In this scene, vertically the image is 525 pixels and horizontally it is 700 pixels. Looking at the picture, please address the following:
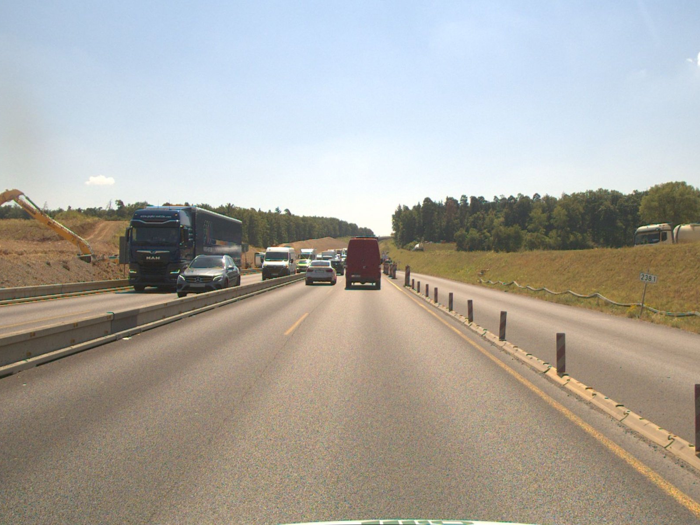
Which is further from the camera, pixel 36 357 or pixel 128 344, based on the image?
pixel 128 344

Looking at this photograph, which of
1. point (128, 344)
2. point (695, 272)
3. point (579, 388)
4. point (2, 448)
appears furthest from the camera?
point (695, 272)

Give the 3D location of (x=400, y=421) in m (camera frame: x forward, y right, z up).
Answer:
(6.84, 0.50, -1.47)

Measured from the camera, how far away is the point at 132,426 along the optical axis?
656 centimetres

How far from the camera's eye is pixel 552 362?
1052cm

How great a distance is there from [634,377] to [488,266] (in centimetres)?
6045

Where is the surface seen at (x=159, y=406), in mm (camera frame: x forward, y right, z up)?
(7607, -2023, -1458)

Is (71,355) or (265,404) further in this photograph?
(71,355)

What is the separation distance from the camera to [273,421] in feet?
22.3

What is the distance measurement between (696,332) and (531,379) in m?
8.72

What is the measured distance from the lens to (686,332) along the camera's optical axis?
1586 centimetres

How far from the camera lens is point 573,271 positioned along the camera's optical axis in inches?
1654

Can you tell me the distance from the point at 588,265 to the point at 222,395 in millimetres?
35766

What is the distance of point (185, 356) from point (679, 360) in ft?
25.9

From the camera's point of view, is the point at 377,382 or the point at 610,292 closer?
the point at 377,382

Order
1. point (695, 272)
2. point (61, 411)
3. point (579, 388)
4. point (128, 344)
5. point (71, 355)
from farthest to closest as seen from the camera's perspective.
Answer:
point (695, 272) → point (128, 344) → point (71, 355) → point (579, 388) → point (61, 411)

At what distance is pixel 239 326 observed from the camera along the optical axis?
16.4 metres

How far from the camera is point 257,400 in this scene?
783cm

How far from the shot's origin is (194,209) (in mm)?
36430

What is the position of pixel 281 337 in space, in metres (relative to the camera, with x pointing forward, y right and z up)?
(14.09, -1.35, -1.42)

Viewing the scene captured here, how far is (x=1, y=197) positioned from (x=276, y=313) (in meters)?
62.1

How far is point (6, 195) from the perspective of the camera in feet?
238

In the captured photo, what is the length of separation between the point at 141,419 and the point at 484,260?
7109 cm
